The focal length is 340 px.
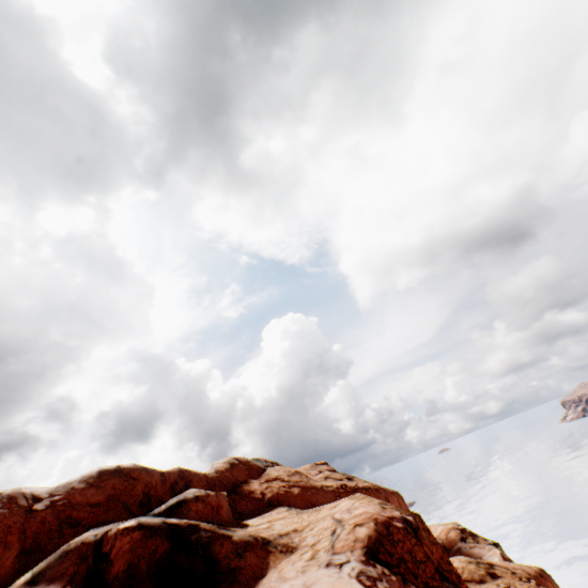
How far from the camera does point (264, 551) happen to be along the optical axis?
705 inches

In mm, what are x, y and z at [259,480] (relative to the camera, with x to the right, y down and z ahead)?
(-3317, 18223, 31381)

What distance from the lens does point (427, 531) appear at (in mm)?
20132

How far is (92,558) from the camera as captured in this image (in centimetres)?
1520

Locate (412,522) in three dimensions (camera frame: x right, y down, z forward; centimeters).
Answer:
(687, 1365, 1921)

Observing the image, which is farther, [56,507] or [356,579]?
[56,507]

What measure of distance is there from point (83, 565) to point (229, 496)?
13758 millimetres

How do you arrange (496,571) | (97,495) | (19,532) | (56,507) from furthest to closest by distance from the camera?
(496,571) > (97,495) > (56,507) > (19,532)

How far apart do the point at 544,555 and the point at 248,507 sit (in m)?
67.1

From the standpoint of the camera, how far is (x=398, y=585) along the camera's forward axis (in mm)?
14281

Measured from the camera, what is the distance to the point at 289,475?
3285cm

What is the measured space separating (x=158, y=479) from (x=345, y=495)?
694 inches

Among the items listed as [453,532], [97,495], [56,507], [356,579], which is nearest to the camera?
[356,579]

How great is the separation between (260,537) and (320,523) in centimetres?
387

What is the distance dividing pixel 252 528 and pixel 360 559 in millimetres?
8314

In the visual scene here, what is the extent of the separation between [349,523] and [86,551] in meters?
13.5

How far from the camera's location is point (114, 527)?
15.7 meters

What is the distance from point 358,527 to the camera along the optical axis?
18178 mm

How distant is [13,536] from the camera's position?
57.7ft

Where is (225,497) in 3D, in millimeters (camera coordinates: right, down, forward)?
(-5096, 15421, 24307)

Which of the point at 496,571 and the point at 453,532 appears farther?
the point at 453,532

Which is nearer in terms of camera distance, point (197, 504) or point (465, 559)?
point (197, 504)

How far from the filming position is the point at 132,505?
21.5 meters
